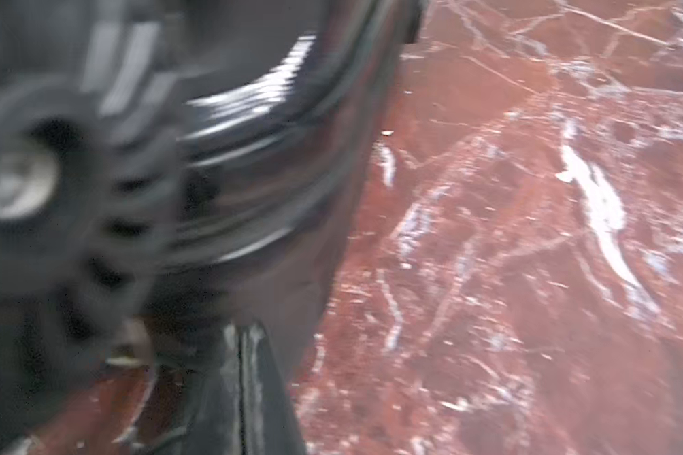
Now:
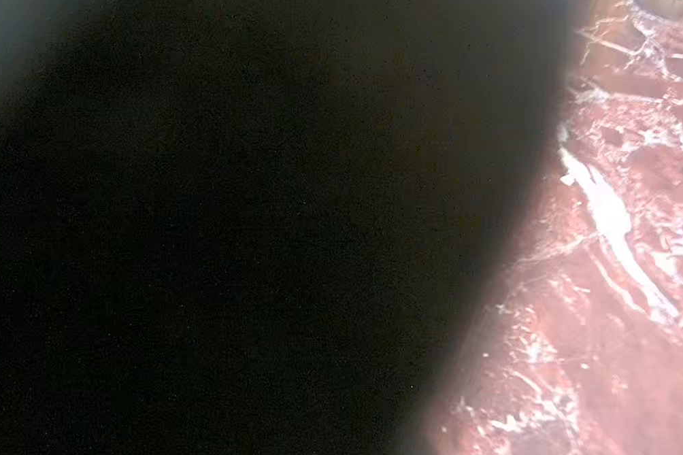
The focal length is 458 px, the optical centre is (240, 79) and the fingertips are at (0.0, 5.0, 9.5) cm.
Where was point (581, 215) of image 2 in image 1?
[573, 212]
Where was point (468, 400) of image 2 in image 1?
[424, 383]
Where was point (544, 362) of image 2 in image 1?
[506, 351]
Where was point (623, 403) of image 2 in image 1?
[580, 392]
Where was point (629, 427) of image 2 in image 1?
[582, 415]
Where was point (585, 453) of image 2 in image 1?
[531, 436]
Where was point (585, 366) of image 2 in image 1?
[547, 356]
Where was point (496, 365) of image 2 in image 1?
[457, 352]
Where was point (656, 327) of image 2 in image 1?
[632, 322]
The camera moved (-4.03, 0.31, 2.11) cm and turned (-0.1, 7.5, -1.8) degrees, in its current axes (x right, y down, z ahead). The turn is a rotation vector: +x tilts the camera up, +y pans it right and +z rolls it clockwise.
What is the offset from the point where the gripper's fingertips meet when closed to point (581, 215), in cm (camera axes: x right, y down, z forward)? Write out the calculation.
In image 1: (573, 212)
Lens distortion: small
Without the rotation = (573, 212) rotated by (0.1, -7.5, 1.8) degrees = (485, 209)
Disparity in x = 485 − 581 = -96 px
Pixels from centre = 485 − 240 = 245 px
Depth = (focal length × move right − pixels from centre × move ahead) ÷ disparity = (458 × (-4.03) − 245 × 2.11) ÷ (-96) = (-1845.74 − 516.95) ÷ (-96) = -2362.69 ÷ (-96) = 24.6 cm
Right of the camera ≈ 18.4 cm
Down from the camera ≈ 6.9 cm
From the fingertips = (right, down, depth) − fingertips = (18.4, 6.9, 24.6) − (0.0, 5.0, 9.5) = (18.4, 1.9, 15.1) cm
Would the fingertips close on that exact spot? no
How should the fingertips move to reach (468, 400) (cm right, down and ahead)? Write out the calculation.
In image 1: (424, 383)
Lens distortion: small
Without the rotation = (424, 383) rotated by (0.1, -7.5, 1.8) degrees = (348, 374)
Disparity in x = 348 − 468 = -120 px
Pixels from centre = 348 − 240 = 108 px
Depth = (focal length × move right − pixels from centre × move ahead) ÷ disparity = (458 × (-4.03) − 108 × 2.11) ÷ (-120) = (-1845.74 − 227.88) ÷ (-120) = -2073.62 ÷ (-120) = 17.3 cm
Right of the camera ≈ 8.6 cm
Down from the camera ≈ 11.4 cm
From the fingertips = (right, down, depth) − fingertips = (8.6, 11.4, 17.3) − (0.0, 5.0, 9.5) = (8.6, 6.4, 7.8) cm
Would the fingertips close on that exact spot? no
